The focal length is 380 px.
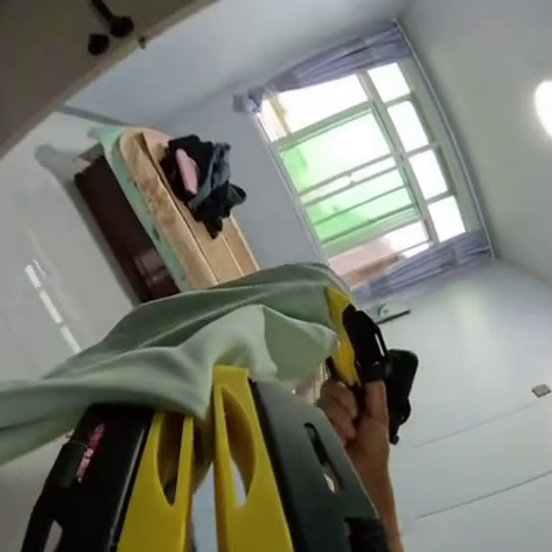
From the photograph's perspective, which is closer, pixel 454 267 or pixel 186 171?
pixel 186 171

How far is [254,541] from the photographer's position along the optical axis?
6.1 centimetres

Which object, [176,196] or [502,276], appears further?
[502,276]

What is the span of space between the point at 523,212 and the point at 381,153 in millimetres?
1885

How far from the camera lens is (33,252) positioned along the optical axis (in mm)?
1776

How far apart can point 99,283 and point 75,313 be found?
1.229 ft

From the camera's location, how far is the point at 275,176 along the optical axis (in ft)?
16.663

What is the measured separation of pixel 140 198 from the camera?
2.772 m

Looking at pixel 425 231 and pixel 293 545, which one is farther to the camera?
pixel 425 231

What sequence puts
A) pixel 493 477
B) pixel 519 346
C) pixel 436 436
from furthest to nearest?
pixel 519 346, pixel 436 436, pixel 493 477

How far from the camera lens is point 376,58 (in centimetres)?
462.1

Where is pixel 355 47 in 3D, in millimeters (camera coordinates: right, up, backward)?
(1085, 2922, -4575)

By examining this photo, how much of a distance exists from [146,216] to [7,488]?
219.9 cm

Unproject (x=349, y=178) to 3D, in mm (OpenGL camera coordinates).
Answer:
(965, 1293, -5091)

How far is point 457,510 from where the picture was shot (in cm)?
189.6

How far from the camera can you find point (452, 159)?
4807 millimetres

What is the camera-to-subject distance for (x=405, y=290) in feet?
16.746

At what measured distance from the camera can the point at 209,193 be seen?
10.580 feet

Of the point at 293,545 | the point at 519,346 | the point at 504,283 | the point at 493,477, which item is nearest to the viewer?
the point at 293,545

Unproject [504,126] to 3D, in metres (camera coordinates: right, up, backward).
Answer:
(2.379, 1.647, -3.627)

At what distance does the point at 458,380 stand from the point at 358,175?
2985 millimetres

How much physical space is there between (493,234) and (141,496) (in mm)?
5625
